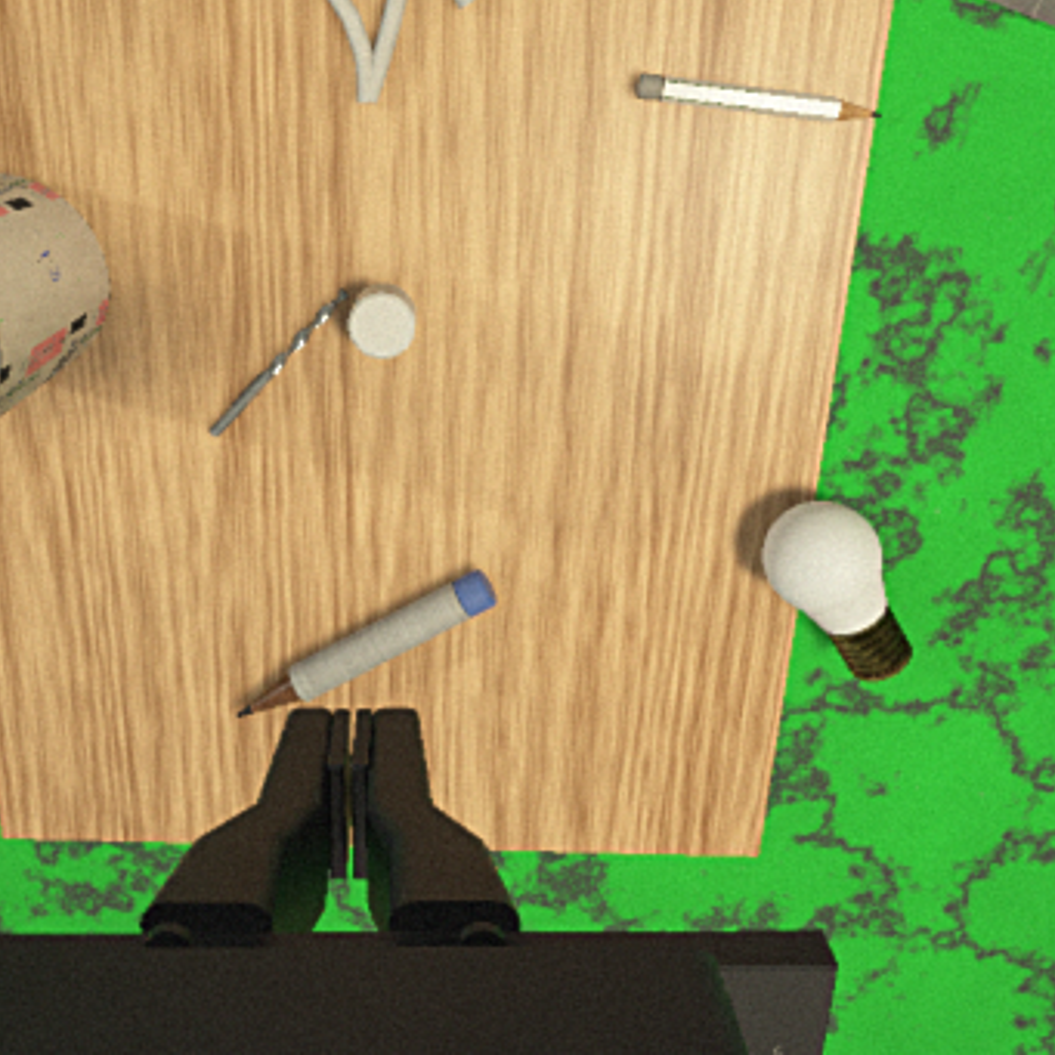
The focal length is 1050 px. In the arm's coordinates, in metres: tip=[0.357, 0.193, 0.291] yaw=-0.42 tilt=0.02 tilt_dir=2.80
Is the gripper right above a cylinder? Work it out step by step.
Cylinder: at (382, 320)
Going straight down, the gripper lands at: (406, 361)
Offset right in the picture: about -0.008 m
Offset up in the picture: about 0.020 m
Picture right, in the arm's axes = (cos(yaw), sin(yaw)) = (cos(-0.42), sin(-0.42)) = (0.913, -0.408)
Picture up, in the arm's axes = (-sin(yaw), cos(yaw)) = (0.408, 0.913)
Move = offset right * picture right + offset up * picture up = -0.008 * (0.913, -0.408) + 0.020 * (0.408, 0.913) = (0.001, 0.022) m
Goal = tip + move = (0.357, 0.193) + (0.001, 0.022) = (0.358, 0.215) m
Length of the move = sqrt(0.001^2 + 0.022^2) = 0.022 m
Lined up (within 0.02 m)? 0.022 >= 0.02, so no
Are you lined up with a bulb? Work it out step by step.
Bulb: at (836, 586)
Going straight down, the gripper lands at: (406, 361)
Offset right in the picture: about 0.157 m
Offset up in the picture: about -0.072 m
Picture right, in the arm's axes = (cos(yaw), sin(yaw)) = (cos(-0.42), sin(-0.42)) = (0.913, -0.408)
Picture up, in the arm's axes = (-sin(yaw), cos(yaw)) = (0.408, 0.913)
Move = offset right * picture right + offset up * picture up = 0.157 * (0.913, -0.408) + (-0.072) * (0.408, 0.913) = (0.114, -0.130) m
Goal = tip + move = (0.357, 0.193) + (0.114, -0.130) = (0.471, 0.063) m
Length of the move = sqrt(0.114^2 + (-0.130)^2) = 0.173 m
Lined up (within 0.02 m)? 0.173 >= 0.02, so no
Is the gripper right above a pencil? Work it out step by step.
Pencil: at (747, 100)
Going straight down, the gripper lands at: (406, 361)
Offset right in the picture: about 0.117 m
Offset up in the picture: about 0.094 m
Picture right, in the arm's axes = (cos(yaw), sin(yaw)) = (cos(-0.42), sin(-0.42)) = (0.913, -0.408)
Picture up, in the arm's axes = (-sin(yaw), cos(yaw)) = (0.408, 0.913)
Move = offset right * picture right + offset up * picture up = 0.117 * (0.913, -0.408) + 0.094 * (0.408, 0.913) = (0.145, 0.038) m
Goal = tip + move = (0.357, 0.193) + (0.145, 0.038) = (0.502, 0.231) m
Length of the move = sqrt(0.145^2 + 0.038^2) = 0.150 m
Lined up (within 0.02 m)? 0.150 >= 0.02, so no
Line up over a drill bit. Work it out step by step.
Drill bit: at (273, 366)
Going straight down, the gripper lands at: (406, 361)
Offset right in the picture: about -0.050 m
Offset up in the picture: about -0.001 m
Picture right, in the arm's axes = (cos(yaw), sin(yaw)) = (cos(-0.42), sin(-0.42)) = (0.913, -0.408)
Picture up, in the arm's axes = (-sin(yaw), cos(yaw)) = (0.408, 0.913)
Move = offset right * picture right + offset up * picture up = -0.050 * (0.913, -0.408) + (-0.001) * (0.408, 0.913) = (-0.046, 0.019) m
Goal = tip + move = (0.357, 0.193) + (-0.046, 0.019) = (0.311, 0.212) m
Length of the move = sqrt((-0.046)^2 + 0.019^2) = 0.050 m
Lined up already (within 0.02 m)? 0.050 >= 0.02, so no
